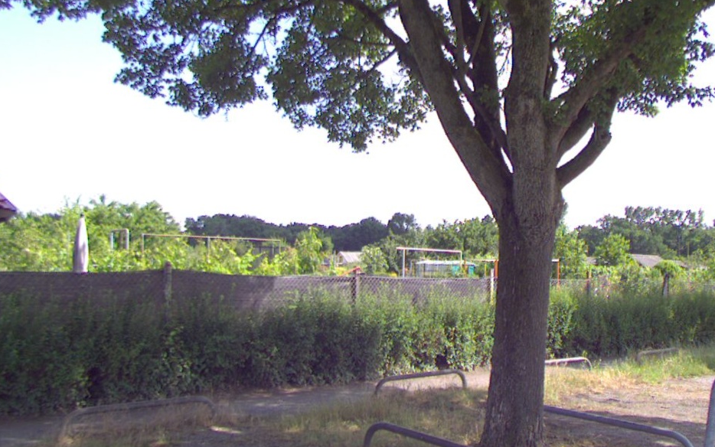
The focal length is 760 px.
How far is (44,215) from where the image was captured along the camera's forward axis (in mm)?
29489

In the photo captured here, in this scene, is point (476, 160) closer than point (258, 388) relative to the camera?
Yes

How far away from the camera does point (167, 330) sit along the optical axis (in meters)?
9.50

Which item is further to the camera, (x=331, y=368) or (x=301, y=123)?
(x=331, y=368)

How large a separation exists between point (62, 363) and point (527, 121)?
5.67 m

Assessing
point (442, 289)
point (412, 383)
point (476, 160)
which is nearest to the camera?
point (476, 160)

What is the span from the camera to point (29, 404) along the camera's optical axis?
8.14m

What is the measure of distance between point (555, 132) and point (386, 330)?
6277 millimetres

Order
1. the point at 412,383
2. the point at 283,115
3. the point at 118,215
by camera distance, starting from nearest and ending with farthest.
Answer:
the point at 283,115, the point at 412,383, the point at 118,215

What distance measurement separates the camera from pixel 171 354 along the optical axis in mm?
9436

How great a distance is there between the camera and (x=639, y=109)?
1009 cm

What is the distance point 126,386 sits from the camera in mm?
8738

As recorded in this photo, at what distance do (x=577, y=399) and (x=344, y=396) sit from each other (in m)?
2.83

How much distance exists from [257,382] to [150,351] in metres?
1.63

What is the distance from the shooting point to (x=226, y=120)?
9203 millimetres

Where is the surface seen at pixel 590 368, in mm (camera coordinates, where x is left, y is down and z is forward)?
(-3643, 2185, 11666)

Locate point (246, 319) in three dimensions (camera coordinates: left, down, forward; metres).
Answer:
(1.51, 1.27, 10.41)

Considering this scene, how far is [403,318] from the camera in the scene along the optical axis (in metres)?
11.6

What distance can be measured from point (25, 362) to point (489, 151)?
5.37 metres

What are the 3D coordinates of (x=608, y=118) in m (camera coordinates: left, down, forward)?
(-1.97, -0.79, 5.98)

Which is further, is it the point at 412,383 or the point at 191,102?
the point at 412,383

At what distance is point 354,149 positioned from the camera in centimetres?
1036

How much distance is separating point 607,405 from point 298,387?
13.0ft
